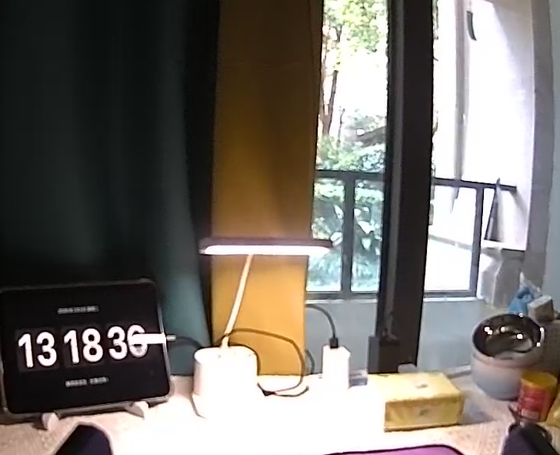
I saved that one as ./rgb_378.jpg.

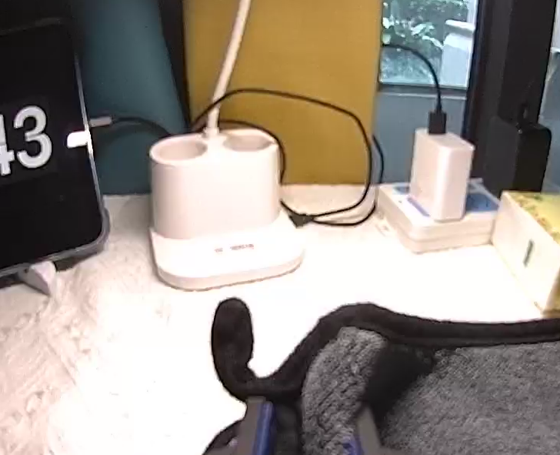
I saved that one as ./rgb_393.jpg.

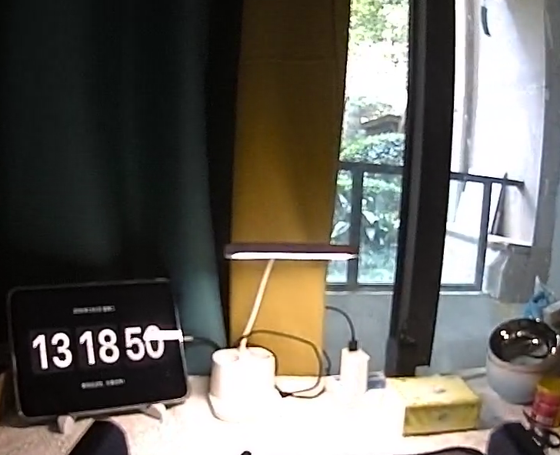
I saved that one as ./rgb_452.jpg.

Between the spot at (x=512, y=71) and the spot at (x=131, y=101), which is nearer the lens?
spot at (x=131, y=101)

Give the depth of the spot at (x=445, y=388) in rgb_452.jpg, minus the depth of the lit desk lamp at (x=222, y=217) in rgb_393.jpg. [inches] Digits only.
11.1

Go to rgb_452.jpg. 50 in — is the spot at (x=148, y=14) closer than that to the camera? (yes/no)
Yes

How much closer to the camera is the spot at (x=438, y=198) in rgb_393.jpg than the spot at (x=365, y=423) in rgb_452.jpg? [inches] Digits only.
11.2

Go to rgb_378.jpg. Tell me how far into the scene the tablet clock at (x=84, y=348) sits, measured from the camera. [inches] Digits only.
24.1

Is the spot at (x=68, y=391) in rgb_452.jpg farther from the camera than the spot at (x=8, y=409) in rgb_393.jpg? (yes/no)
Yes

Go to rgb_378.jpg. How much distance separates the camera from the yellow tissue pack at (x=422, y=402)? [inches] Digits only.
22.8

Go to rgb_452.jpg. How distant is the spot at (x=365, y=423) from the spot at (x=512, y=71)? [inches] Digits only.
97.2

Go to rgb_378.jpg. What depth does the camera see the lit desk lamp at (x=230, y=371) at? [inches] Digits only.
25.8

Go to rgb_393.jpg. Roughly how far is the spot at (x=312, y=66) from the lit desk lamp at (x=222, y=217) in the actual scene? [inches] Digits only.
4.9

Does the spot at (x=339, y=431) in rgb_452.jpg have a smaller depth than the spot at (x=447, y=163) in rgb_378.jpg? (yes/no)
Yes

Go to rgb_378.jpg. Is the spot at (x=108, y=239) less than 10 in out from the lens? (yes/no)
No

